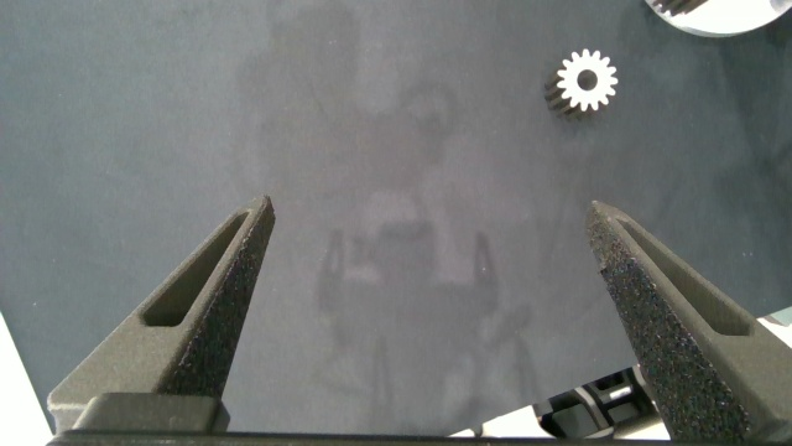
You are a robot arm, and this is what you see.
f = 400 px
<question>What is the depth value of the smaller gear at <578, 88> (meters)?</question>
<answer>0.280 meters.</answer>
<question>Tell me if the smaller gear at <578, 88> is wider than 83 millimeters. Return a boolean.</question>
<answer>False</answer>
